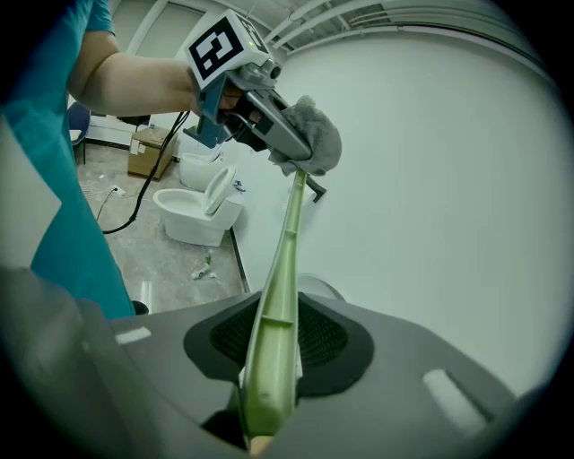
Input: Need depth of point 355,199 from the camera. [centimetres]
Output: ~56.5 cm
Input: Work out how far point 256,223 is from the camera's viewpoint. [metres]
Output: ~1.139 m
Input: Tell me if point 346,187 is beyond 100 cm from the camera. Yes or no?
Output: no
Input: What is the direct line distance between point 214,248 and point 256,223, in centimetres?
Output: ~52.9 cm
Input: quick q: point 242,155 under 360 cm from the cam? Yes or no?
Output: yes
